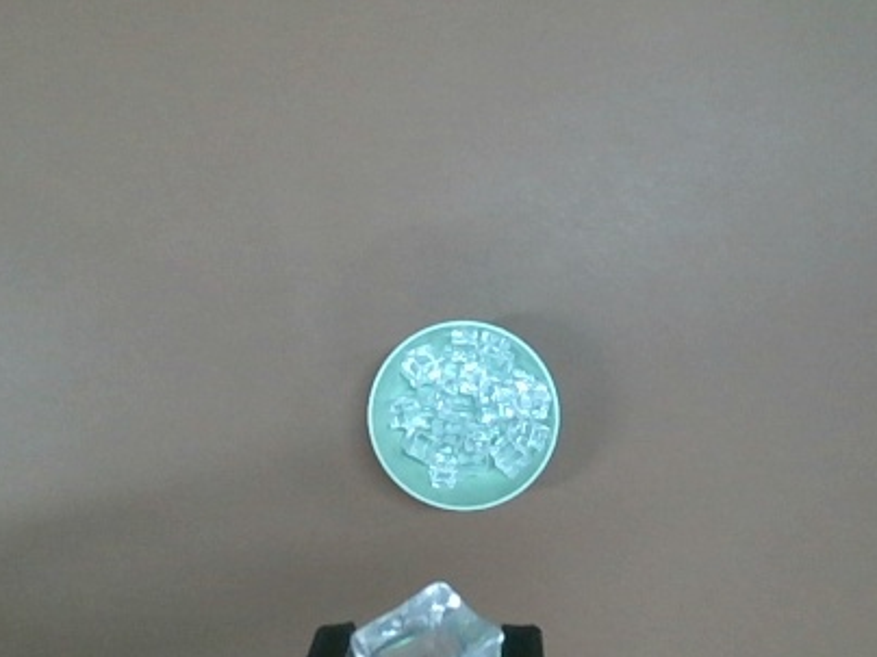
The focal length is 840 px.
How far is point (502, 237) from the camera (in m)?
0.634
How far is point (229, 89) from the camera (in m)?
0.632
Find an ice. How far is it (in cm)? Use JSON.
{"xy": [426, 655], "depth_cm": 16.6}
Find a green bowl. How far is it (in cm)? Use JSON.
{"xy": [485, 491], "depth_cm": 61.4}
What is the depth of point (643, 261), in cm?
63.2
